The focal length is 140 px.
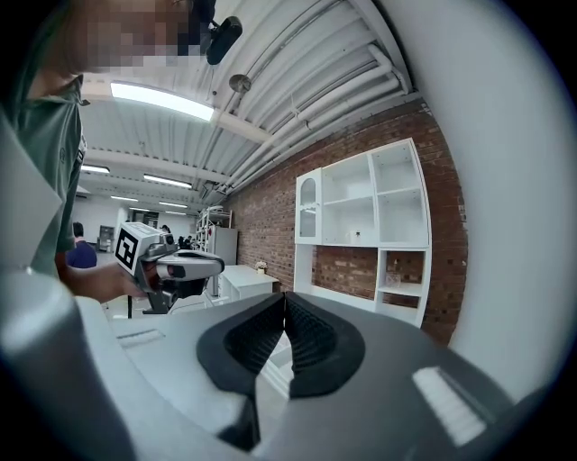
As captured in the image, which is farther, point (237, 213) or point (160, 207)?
point (160, 207)

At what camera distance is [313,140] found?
1491 mm

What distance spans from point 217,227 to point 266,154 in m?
1.688

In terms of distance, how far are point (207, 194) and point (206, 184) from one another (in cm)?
31.7

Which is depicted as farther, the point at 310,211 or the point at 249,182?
the point at 249,182

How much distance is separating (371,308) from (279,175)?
6.509 feet

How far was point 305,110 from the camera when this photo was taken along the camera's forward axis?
1071 mm

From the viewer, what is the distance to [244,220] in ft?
9.082

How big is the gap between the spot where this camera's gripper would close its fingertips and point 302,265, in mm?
1207

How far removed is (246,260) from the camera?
2555 millimetres

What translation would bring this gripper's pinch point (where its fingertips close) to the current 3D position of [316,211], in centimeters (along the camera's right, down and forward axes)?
(24.4, -19.6, 96.2)

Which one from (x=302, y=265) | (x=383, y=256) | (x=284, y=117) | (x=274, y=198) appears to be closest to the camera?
(x=383, y=256)

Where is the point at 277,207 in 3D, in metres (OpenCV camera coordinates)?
(-0.145, -0.317, 1.992)

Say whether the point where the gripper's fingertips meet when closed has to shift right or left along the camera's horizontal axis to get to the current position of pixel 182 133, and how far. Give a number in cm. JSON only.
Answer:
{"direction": "left", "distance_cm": 163.4}

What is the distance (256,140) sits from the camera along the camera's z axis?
5.535 feet

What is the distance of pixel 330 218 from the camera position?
1.105m

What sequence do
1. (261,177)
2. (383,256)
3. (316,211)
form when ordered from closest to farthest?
(383,256), (316,211), (261,177)

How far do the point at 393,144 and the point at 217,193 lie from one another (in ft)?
12.276

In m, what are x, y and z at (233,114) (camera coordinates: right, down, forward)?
(-0.693, -1.497, 1.417)

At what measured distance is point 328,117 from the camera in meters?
1.080

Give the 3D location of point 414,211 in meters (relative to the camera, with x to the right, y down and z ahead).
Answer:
(0.867, -0.123, 0.732)

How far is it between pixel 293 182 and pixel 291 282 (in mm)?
1294

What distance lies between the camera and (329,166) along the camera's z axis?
3.349 ft

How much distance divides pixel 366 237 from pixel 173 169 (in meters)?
3.572

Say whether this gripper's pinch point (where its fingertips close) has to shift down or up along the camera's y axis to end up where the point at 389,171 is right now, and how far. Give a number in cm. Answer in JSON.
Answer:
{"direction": "up", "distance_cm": 49.3}

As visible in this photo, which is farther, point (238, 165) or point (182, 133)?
point (238, 165)

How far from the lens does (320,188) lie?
3.492 ft
